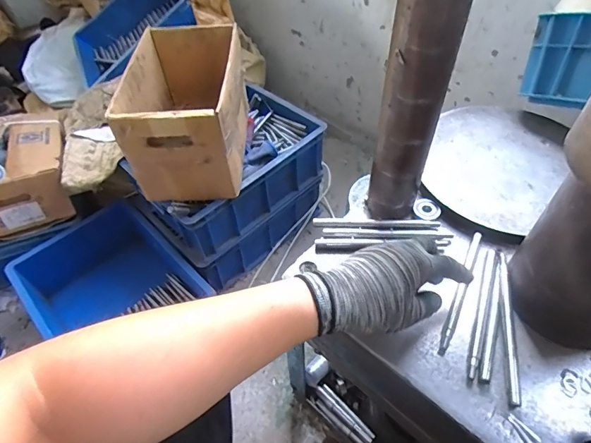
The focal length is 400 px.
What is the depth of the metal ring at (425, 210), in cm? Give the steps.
Edges: (412, 210), (441, 210)
Real size ~ 3.8 cm
Apparent size = 441 - 412 = 29 px
Depth = focal length * real size / apparent size = 400 * 3.8 / 29 = 52.4 cm
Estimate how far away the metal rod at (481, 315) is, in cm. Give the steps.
Edges: (490, 249), (470, 381)
Real size ~ 14.8 cm
Apparent size = sqrt((490 - 470)**2 + (381 - 249)**2) = 134 px
Depth = focal length * real size / apparent size = 400 * 14.8 / 134 = 44.2 cm
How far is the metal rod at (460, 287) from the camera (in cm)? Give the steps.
Edges: (480, 233), (439, 355)
Real size ~ 15.0 cm
Apparent size = sqrt((480 - 439)**2 + (355 - 233)**2) = 129 px
Depth = focal length * real size / apparent size = 400 * 15.0 / 129 = 46.5 cm
